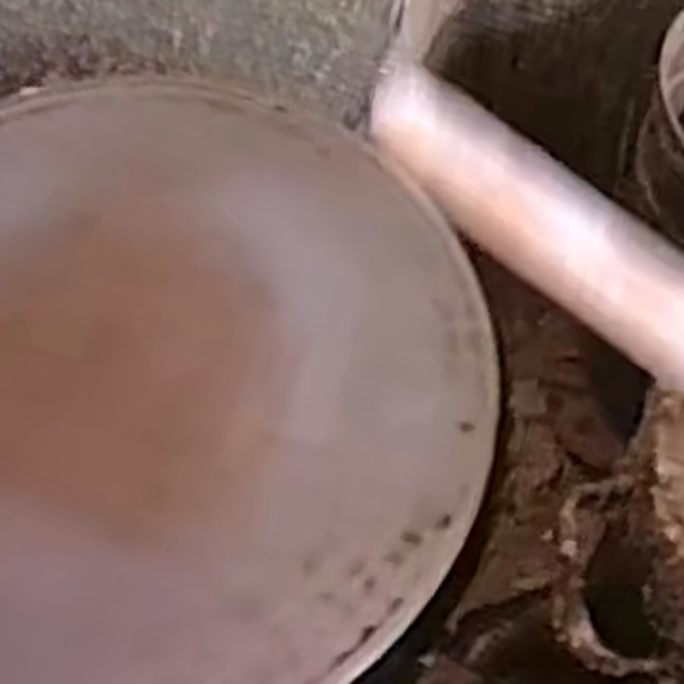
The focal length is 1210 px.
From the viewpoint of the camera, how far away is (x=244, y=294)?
0.618m

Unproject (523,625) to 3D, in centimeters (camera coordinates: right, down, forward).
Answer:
(11.1, 17.3, 75.2)

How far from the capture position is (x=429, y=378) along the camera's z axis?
0.597 m

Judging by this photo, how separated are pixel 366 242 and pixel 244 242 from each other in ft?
0.209

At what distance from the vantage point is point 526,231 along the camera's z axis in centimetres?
32.6

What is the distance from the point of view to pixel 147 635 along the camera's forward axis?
0.540m

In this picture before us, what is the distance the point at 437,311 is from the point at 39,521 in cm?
21.9

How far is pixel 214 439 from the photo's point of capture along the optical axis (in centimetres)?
58.5

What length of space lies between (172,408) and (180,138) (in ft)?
0.522

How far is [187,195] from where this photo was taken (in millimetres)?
646

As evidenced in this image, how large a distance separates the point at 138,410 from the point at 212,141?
159 mm

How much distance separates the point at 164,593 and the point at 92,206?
0.217 metres

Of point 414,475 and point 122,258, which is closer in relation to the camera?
point 414,475

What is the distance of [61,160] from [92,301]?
0.098 metres

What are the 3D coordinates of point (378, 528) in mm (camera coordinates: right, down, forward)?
(16, 85, 557)

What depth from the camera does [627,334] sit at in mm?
329

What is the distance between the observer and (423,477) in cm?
57.1

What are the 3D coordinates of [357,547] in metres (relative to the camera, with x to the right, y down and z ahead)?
(0.007, 0.093, 0.552)

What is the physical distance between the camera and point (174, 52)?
3.746 ft

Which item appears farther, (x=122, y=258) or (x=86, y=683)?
(x=122, y=258)
